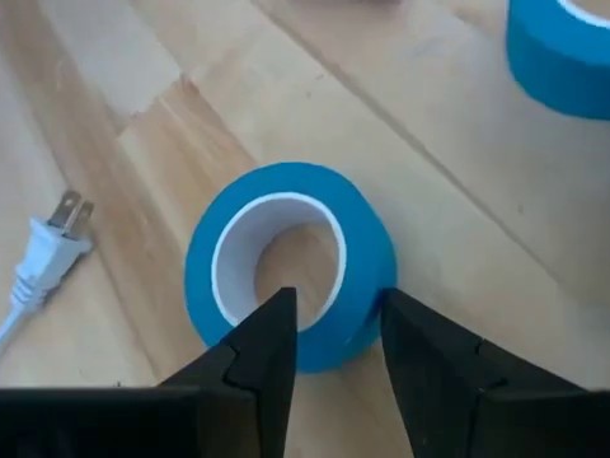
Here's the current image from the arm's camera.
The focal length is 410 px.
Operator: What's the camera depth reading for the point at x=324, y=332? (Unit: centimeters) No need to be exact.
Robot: 11 cm.
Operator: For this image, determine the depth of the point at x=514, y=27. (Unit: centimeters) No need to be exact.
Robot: 12 cm.
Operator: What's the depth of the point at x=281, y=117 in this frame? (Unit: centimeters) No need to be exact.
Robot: 16 cm.
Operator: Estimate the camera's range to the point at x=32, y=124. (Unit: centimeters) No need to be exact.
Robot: 22 cm.
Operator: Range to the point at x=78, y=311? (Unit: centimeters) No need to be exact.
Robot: 17 cm.
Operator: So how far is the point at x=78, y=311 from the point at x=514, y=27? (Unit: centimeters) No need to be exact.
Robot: 19 cm.
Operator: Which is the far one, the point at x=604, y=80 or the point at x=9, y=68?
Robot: The point at x=9, y=68.
